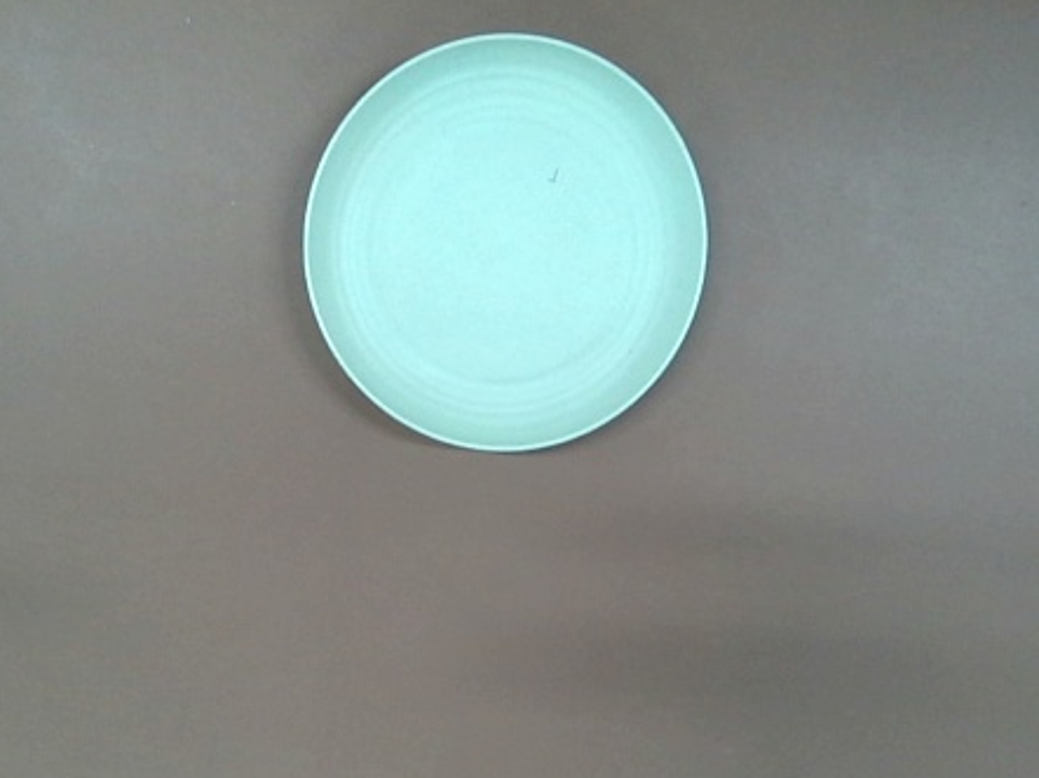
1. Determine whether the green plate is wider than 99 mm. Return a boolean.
True
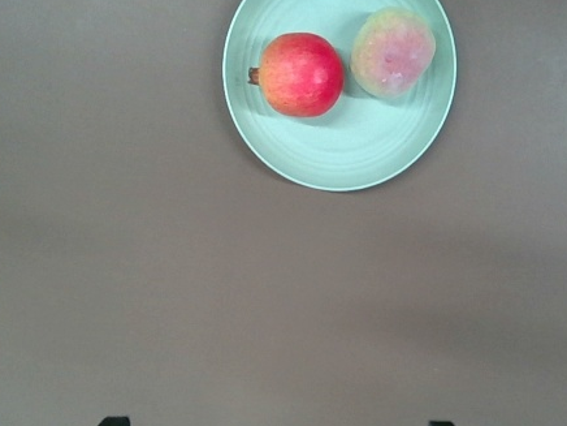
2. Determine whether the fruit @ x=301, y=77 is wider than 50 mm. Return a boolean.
True
